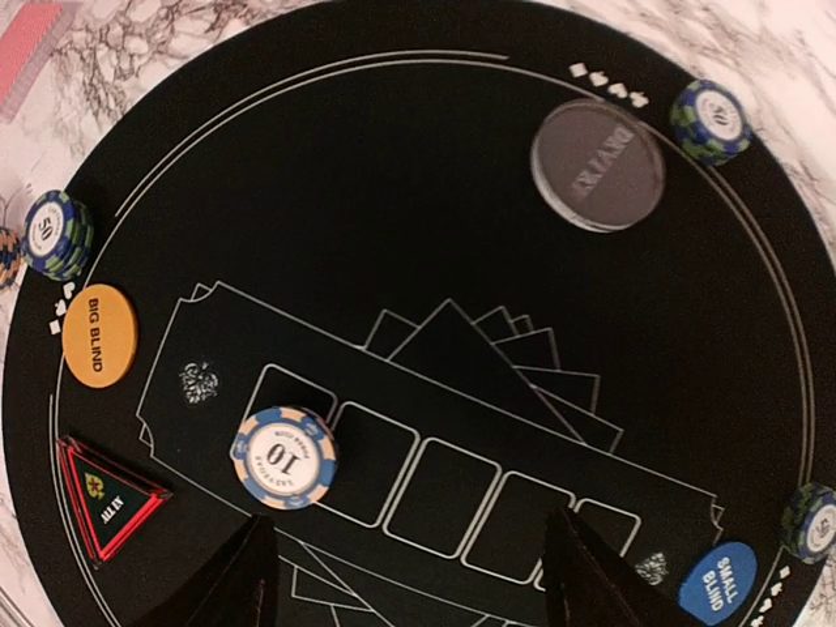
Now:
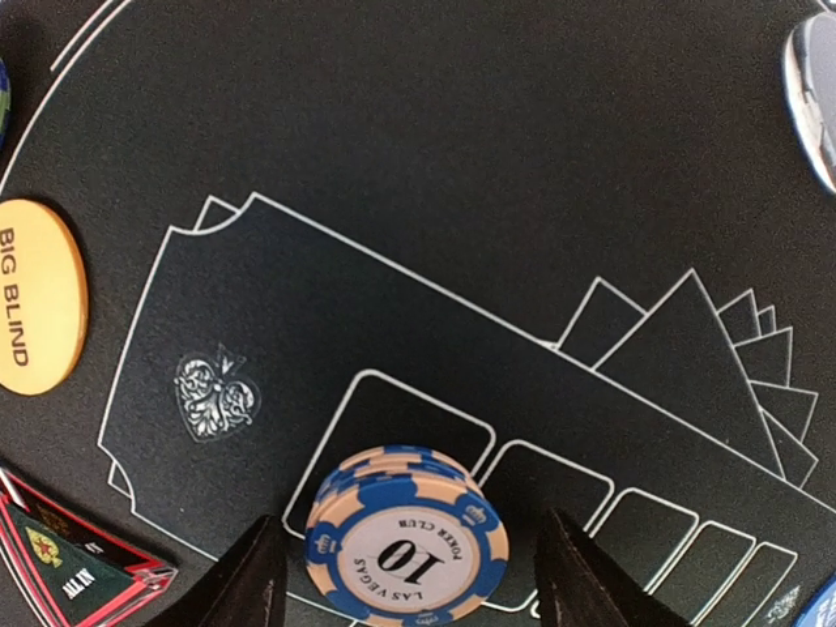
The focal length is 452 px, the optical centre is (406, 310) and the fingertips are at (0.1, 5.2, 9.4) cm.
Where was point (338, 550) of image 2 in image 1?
[247, 450]
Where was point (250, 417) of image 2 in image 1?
[215, 392]
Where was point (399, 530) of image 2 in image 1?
[275, 438]
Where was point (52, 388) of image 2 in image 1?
[113, 383]
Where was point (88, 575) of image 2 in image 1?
[119, 501]
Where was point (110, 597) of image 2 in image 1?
[132, 514]
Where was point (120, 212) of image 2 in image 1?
[154, 291]
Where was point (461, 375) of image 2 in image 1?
[315, 365]
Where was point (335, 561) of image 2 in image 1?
[246, 457]
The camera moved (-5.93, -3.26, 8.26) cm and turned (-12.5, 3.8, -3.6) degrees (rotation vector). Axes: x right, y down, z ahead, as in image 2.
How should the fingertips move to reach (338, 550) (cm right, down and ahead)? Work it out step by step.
In image 1: (247, 450)
Lens distortion: significant, but it mostly cancels in the depth
With the camera's turn undone = (247, 450) rotated by (12.5, -3.8, 3.6) degrees = (214, 339)
Shift in y = 339 - 550 = -211 px
Pixels from centre = 339 - 310 = 29 px
Depth = (focal length × move down - pixels from centre × move ahead) / shift = (452 × (-3.26) - 29 × 8.26) / (-211) = (-1473.52 - 239.54) / (-211) = -1713.06 / (-211) = 8.1 cm
Right of the camera ≈ -1.4 cm
Down from the camera ≈ 4.8 cm
From the fingertips = (right, down, depth) - fingertips = (-1.4, 4.8, 8.1) - (0.1, 5.2, 9.4) = (-1.5, -0.4, -1.3) cm
If I closed now, would that point be between the fingertips? yes
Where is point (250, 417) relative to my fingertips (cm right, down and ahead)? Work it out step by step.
In image 1: (215, 392)
Lens distortion: small
With the camera's turn undone = (215, 392) rotated by (12.5, -3.8, 3.6) degrees = (179, 280)
Shift in y = 280 - 417 = -137 px
Pixels from centre = 280 - 310 = -30 px
Depth = (focal length × move down - pixels from centre × move ahead) / shift = (452 × (-3.26) - (-30) × 8.26) / (-137) = (-1473.52 - (-247.8)) / (-137) = -1225.72 / (-137) = 8.9 cm
Right of the camera ≈ -3.3 cm
Down from the camera ≈ 2.2 cm
From the fingertips = (right, down, depth) - fingertips = (-3.3, 2.2, 8.9) - (0.1, 5.2, 9.4) = (-3.4, -3.0, -0.5) cm
If I closed now, would that point be between the fingertips? no
